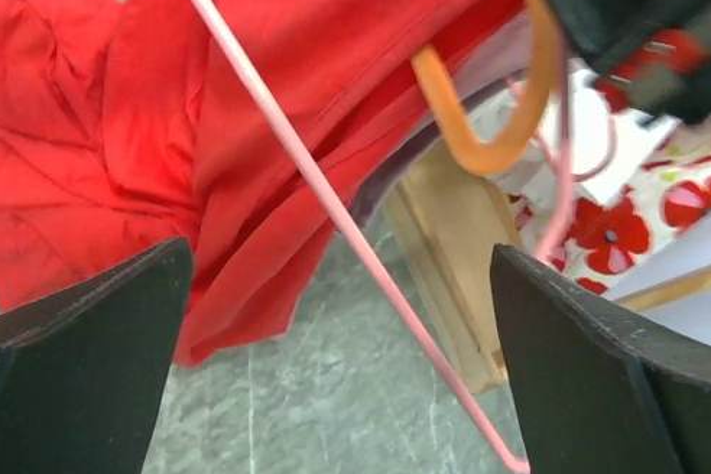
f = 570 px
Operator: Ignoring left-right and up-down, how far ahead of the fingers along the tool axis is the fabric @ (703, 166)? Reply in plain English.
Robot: Roughly 0.193 m ahead of the tips.
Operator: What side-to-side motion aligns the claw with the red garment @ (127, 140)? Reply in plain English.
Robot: 0.208 m left, more or less.
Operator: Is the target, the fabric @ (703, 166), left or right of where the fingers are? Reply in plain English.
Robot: Right!
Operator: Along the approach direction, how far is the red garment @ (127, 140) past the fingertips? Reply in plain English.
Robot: Roughly 0.271 m ahead of the tips.
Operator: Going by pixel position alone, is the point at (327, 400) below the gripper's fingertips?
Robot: Yes.
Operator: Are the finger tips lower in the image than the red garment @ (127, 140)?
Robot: Yes.
